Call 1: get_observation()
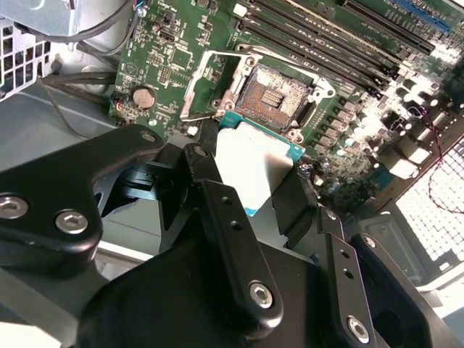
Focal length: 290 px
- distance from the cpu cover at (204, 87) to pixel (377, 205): 227 millimetres.
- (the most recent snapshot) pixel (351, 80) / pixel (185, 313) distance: 262 millimetres.
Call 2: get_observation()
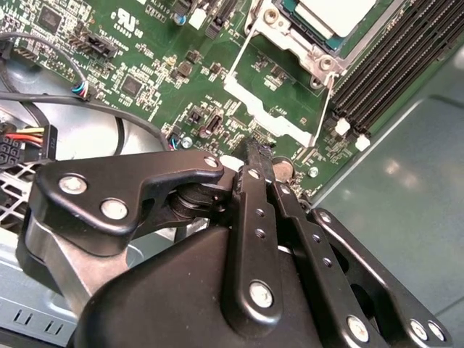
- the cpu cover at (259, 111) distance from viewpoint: 203 millimetres.
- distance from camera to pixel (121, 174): 82 millimetres.
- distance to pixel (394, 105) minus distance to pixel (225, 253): 124 millimetres.
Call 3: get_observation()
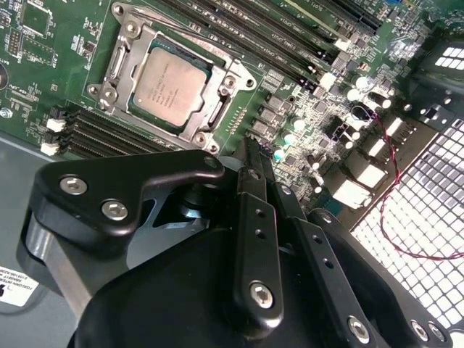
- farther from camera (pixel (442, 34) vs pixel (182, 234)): Pixel (442, 34).
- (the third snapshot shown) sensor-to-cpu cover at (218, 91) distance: 198 millimetres.
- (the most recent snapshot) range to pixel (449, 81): 167 millimetres.
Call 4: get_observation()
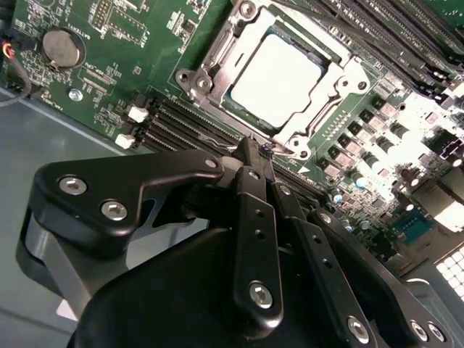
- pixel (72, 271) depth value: 65 millimetres.
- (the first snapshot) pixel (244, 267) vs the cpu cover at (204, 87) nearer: Pixel (244, 267).
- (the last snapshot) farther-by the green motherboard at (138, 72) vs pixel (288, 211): 64 millimetres.
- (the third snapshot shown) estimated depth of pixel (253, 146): 155 millimetres.
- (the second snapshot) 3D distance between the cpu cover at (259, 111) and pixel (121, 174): 138 millimetres.
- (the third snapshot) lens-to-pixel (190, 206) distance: 106 millimetres.
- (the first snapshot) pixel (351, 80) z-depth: 262 millimetres.
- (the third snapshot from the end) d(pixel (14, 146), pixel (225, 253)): 108 millimetres.
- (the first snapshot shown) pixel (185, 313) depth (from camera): 60 millimetres.
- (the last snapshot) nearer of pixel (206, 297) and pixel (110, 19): Pixel (206, 297).
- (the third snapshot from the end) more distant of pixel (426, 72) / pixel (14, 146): Pixel (426, 72).
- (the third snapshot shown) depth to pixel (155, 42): 181 millimetres.
